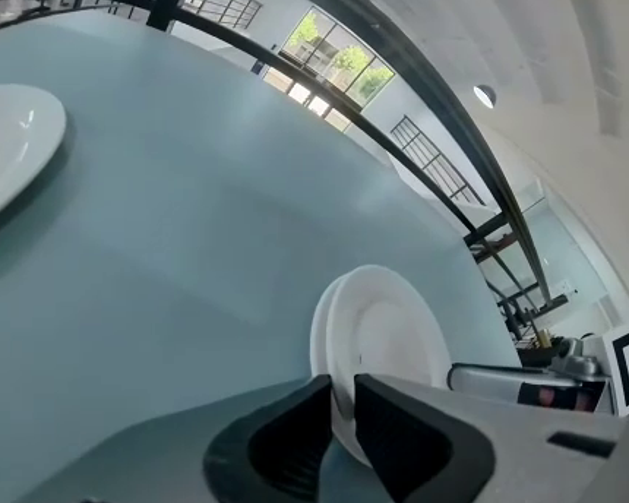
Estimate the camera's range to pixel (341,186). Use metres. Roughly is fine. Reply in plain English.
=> From the lens, pixel (341,186) is about 0.29 metres away.
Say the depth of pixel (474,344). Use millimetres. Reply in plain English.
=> The range from the camera to pixel (474,344) is 275 millimetres.
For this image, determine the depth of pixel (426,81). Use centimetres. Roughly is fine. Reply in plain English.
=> Along the camera's viewing axis, pixel (426,81) is 45 centimetres out.
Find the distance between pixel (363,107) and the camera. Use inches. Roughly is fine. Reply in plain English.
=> The z-distance from the camera to pixel (363,107) is 248 inches.
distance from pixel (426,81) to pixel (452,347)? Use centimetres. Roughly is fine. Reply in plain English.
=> The segment joining pixel (426,81) and pixel (452,347) has a length of 61 centimetres.
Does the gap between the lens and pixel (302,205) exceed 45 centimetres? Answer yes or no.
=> No.
